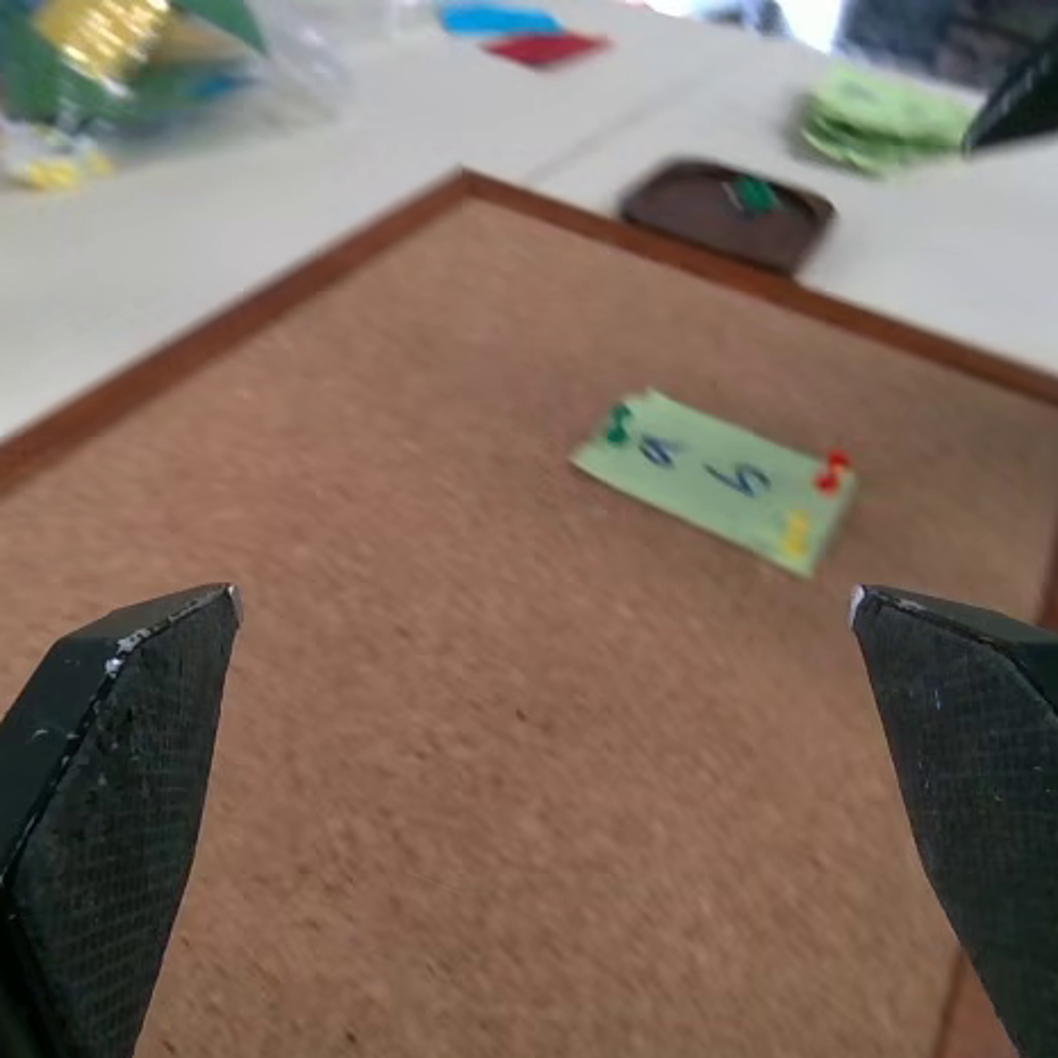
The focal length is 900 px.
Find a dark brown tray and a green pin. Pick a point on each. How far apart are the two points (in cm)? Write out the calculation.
Dark brown tray: at (667, 217), depth ≈ 38.7 cm
Green pin: at (758, 196), depth ≈ 40.5 cm
Difference across the image ≈ 4.9 cm
Depth difference = 40.5 - 38.7 = 1.8 cm
Total distance = √(difference across the image² + depth difference²) = √(4.9² + 1.8²) = 5.2 cm
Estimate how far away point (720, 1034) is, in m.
0.171
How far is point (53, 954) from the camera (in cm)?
6.2
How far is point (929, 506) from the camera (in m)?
0.281
